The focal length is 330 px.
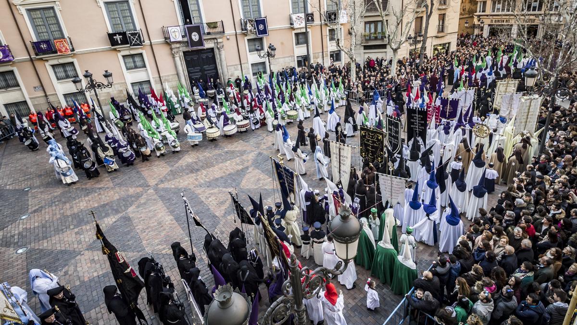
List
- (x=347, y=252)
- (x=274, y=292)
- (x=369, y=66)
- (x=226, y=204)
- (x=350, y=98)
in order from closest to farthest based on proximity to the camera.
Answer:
1. (x=347, y=252)
2. (x=274, y=292)
3. (x=226, y=204)
4. (x=350, y=98)
5. (x=369, y=66)

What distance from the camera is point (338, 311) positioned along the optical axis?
5988mm

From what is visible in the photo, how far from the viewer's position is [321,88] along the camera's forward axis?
20000 millimetres

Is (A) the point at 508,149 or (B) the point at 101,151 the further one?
(B) the point at 101,151

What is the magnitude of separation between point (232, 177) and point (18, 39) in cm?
1808

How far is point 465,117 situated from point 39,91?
25.1 metres

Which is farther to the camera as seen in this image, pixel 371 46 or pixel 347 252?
pixel 371 46

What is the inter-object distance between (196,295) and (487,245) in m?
5.75

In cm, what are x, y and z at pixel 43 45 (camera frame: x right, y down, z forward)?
(-1551, -744, 2064)

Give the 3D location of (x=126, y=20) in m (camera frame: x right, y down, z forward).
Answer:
(-11.51, -10.06, 23.16)

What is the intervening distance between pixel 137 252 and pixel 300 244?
4.64 metres

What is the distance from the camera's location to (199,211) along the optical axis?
1092cm

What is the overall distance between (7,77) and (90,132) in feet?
38.4

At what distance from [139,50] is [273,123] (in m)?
13.3

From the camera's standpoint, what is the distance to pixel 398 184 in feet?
27.1

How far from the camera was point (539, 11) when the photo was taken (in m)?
34.6

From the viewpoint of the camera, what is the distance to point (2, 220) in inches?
452

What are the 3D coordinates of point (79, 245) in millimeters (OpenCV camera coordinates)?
(-6275, 2493, 9750)

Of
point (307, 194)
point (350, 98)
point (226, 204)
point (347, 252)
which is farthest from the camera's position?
point (350, 98)

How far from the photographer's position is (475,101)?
16.5 metres

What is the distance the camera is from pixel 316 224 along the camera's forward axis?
7.74 meters

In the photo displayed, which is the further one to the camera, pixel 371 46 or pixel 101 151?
pixel 371 46

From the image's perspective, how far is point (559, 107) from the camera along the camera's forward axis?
13.7 m
